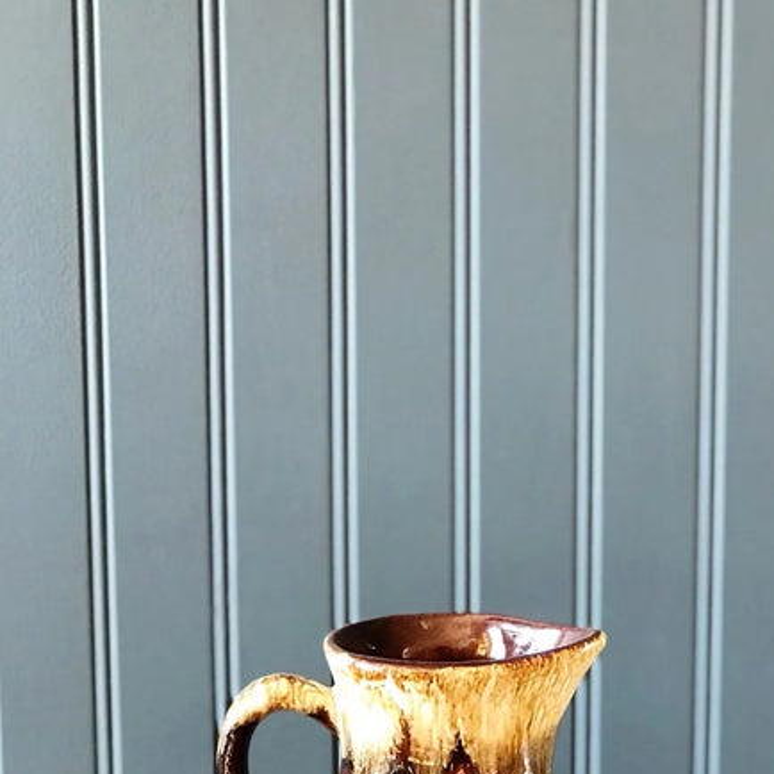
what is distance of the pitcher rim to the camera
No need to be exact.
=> 66 cm
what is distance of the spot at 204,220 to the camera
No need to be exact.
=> 85 cm
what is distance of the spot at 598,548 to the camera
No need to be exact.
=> 87 cm
